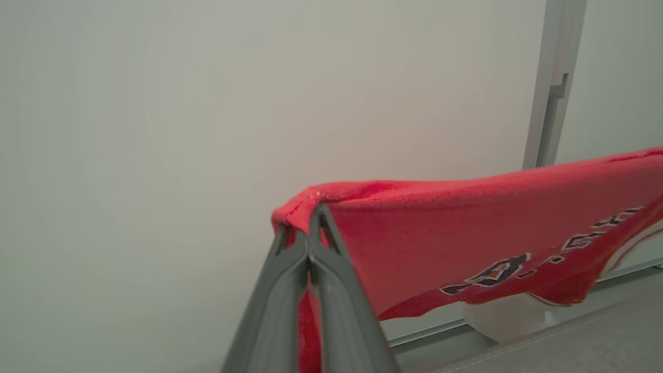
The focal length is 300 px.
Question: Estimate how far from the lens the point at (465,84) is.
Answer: 0.335 m

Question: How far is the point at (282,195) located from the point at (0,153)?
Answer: 0.255 m

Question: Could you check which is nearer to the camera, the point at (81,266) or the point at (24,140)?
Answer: the point at (24,140)

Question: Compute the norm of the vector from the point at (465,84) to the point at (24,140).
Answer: 0.432 m

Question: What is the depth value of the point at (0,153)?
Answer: 0.236 m

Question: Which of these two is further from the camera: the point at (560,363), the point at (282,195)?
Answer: the point at (282,195)

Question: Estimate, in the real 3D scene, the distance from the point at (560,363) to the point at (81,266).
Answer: 0.446 m

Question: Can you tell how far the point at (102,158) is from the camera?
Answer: 0.261 m

